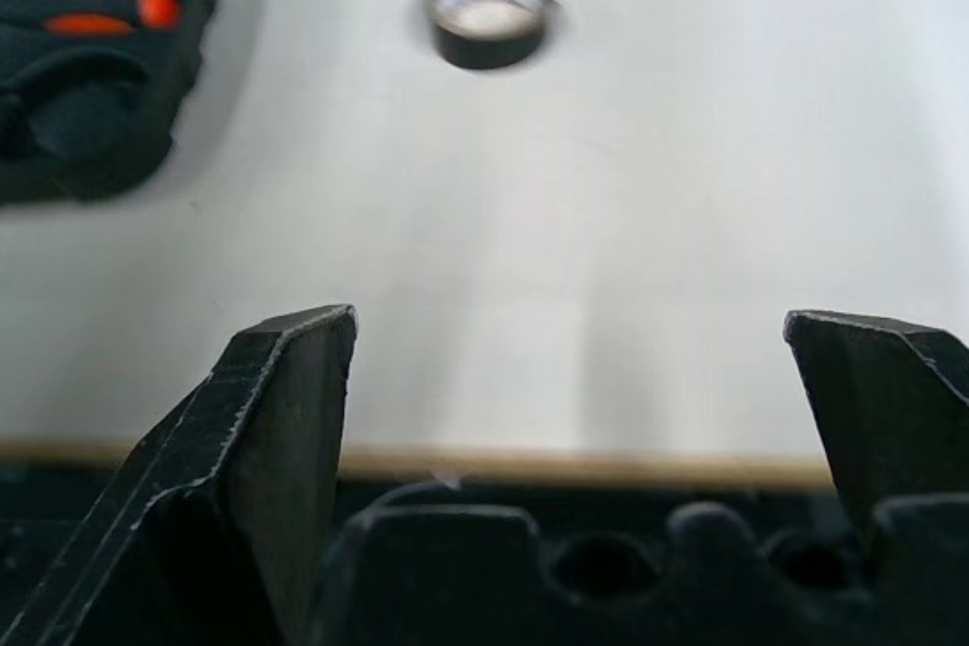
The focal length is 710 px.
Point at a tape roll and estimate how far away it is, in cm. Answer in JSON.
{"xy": [487, 2], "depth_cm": 27.4}
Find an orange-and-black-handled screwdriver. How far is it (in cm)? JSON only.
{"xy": [80, 6], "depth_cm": 27.4}
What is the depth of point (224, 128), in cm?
25.9
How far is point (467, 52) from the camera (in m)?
0.26
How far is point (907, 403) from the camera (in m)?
0.07
